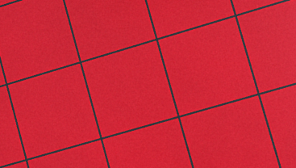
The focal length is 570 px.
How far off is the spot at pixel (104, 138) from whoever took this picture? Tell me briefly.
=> About 18.9 cm from the camera.
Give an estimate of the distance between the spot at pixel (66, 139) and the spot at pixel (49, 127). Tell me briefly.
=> ~0.7 cm
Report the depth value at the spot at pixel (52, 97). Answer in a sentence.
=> The spot at pixel (52, 97) sits about 19.2 cm away.
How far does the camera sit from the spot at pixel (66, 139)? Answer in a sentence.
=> The camera is 19.0 cm from the spot at pixel (66, 139).
